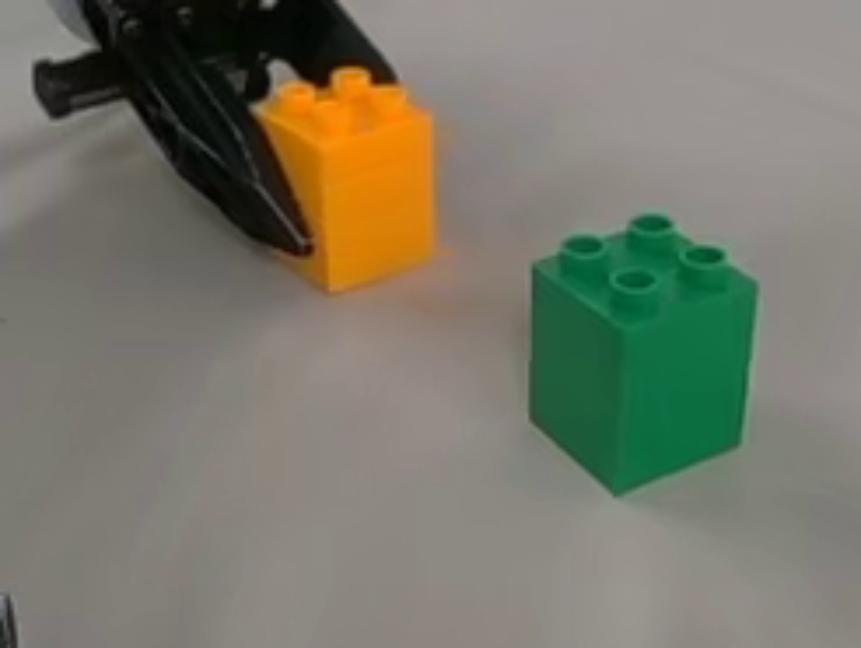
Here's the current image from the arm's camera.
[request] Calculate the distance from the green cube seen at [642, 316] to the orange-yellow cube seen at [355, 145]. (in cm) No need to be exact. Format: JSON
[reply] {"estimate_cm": 10}
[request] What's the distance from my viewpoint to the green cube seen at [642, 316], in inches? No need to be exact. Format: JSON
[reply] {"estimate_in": 10}
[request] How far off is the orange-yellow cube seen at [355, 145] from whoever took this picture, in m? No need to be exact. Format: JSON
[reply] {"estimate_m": 0.32}
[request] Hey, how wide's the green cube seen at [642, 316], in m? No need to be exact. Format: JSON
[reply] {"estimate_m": 0.04}
